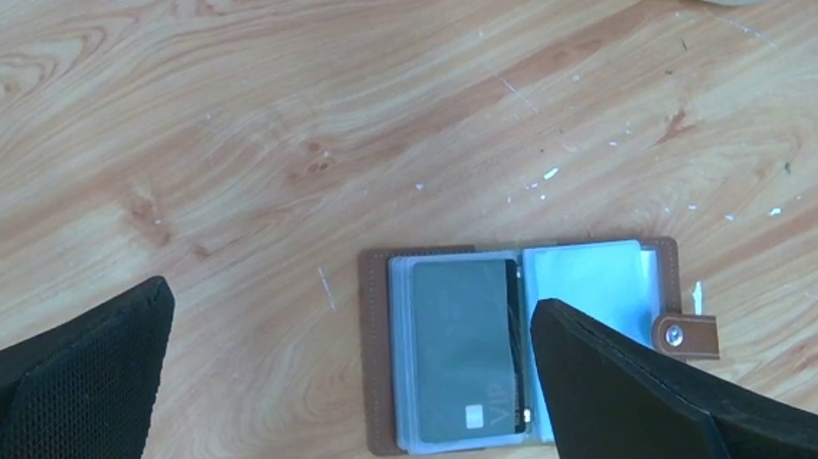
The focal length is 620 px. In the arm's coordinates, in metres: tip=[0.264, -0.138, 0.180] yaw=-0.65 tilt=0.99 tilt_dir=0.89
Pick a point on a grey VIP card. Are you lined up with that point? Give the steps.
Grey VIP card: at (463, 292)
Spot straight below the gripper: (339, 299)
Gap right in the picture ≈ 0.060 m
Gap up in the picture ≈ 0.004 m
Picture right, in the arm's axes = (cos(yaw), sin(yaw)) = (cos(-0.65), sin(-0.65)) = (0.796, -0.605)
Picture up, in the arm's axes = (-sin(yaw), cos(yaw)) = (0.605, 0.796)
Move = gap right * picture right + gap up * picture up = 0.060 * (0.796, -0.605) + 0.004 * (0.605, 0.796) = (0.050, -0.033) m
Goal = tip + move = (0.264, -0.138) + (0.050, -0.033) = (0.314, -0.171) m
Length of the move = sqrt(0.050^2 + (-0.033)^2) = 0.060 m
Lined up (within 0.02 m)? 0.060 >= 0.02, so no
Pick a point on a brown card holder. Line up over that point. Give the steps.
Brown card holder: at (684, 333)
Spot straight below the gripper: (339, 299)
Gap right in the picture ≈ 0.164 m
Gap up in the picture ≈ -0.014 m
Picture right, in the arm's axes = (cos(yaw), sin(yaw)) = (cos(-0.65), sin(-0.65)) = (0.796, -0.605)
Picture up, in the arm's axes = (-sin(yaw), cos(yaw)) = (0.605, 0.796)
Move = gap right * picture right + gap up * picture up = 0.164 * (0.796, -0.605) + (-0.014) * (0.605, 0.796) = (0.122, -0.110) m
Goal = tip + move = (0.264, -0.138) + (0.122, -0.110) = (0.386, -0.248) m
Length of the move = sqrt(0.122^2 + (-0.110)^2) = 0.164 m
Lined up already (within 0.02 m)? 0.164 >= 0.02, so no
